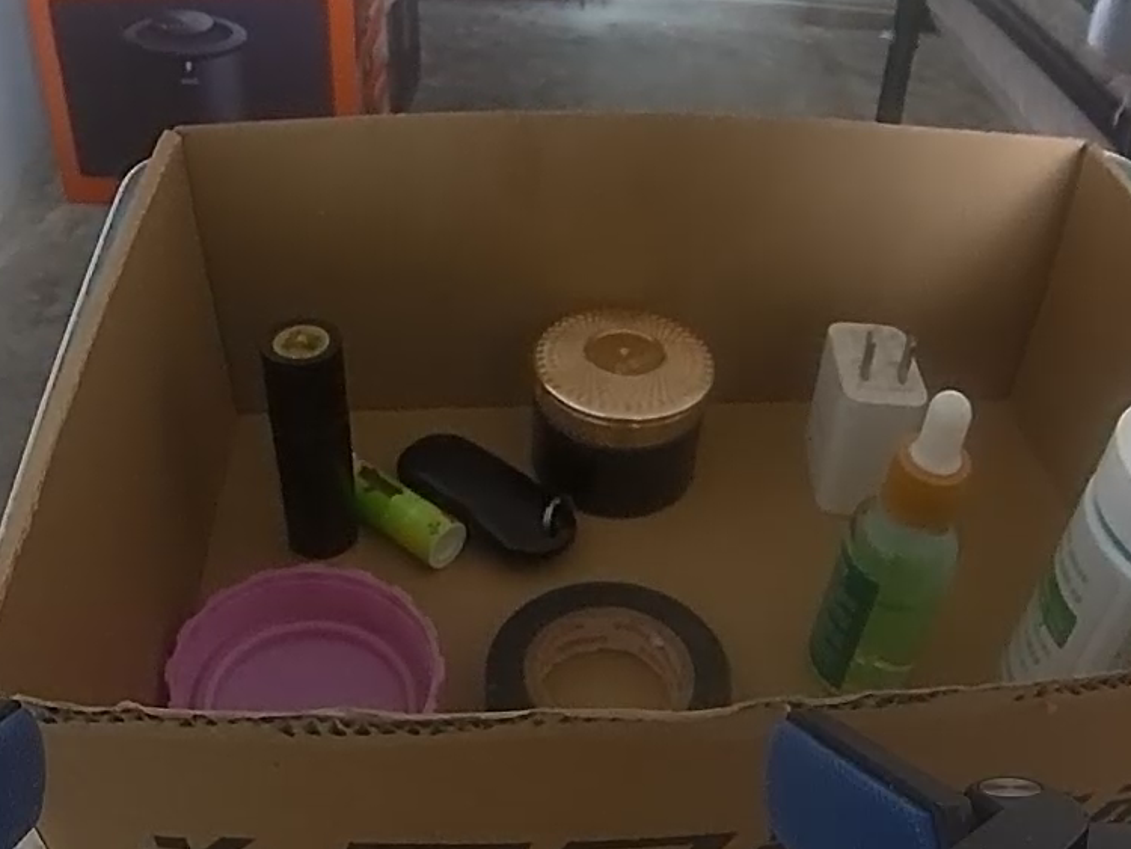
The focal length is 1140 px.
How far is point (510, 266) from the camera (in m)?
0.353
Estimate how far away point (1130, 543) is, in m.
0.205
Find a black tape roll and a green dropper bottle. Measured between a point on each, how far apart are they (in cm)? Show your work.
Black tape roll: at (609, 652), depth ≈ 29.6 cm
Green dropper bottle: at (890, 557), depth ≈ 25.6 cm
Offset in the image plane ≈ 6.9 cm
Depth offset = 29.6 - 25.6 = 4.0 cm
Total distance = √(offset in the image plane² + depth offset²) = √(6.9² + 4.0²) = 8.0 cm
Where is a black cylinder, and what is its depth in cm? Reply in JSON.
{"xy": [306, 447], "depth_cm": 30.6}
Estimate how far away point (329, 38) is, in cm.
123.5
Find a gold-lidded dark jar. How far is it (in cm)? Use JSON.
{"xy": [622, 410], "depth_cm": 32.1}
